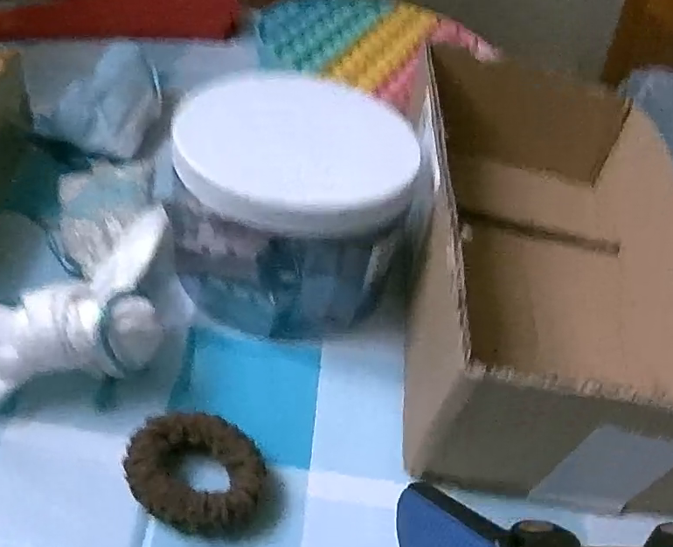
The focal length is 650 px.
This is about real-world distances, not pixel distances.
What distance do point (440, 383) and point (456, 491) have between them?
5.1 cm

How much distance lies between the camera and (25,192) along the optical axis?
30.2cm

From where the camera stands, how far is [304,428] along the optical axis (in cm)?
23.2

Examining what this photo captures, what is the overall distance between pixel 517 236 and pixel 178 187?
0.601 ft

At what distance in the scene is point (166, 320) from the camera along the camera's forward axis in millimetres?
257

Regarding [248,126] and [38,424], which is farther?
[248,126]

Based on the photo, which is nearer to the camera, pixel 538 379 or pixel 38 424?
pixel 538 379

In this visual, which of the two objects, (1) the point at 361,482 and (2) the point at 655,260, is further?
(2) the point at 655,260

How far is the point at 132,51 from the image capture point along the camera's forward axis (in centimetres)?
35.6

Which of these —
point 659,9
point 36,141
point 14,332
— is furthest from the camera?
point 659,9

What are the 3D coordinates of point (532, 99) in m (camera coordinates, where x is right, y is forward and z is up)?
(0.114, 0.351, 0.099)

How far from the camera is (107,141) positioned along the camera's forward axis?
1.045ft

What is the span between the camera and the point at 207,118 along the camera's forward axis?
9.63 inches

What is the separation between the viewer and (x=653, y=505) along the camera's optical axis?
0.22 metres

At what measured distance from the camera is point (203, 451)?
0.700 ft

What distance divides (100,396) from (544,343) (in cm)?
19.3

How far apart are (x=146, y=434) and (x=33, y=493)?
4.4 centimetres

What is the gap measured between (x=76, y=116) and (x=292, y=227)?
168 mm

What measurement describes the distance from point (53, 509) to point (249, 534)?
0.214 ft

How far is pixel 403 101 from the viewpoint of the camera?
41.4 cm

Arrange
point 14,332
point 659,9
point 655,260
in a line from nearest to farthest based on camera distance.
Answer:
point 14,332 → point 655,260 → point 659,9

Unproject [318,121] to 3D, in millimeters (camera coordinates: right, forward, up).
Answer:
(-6, 254, 60)

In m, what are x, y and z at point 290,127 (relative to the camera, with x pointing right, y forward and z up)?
(-0.016, 0.248, 0.057)
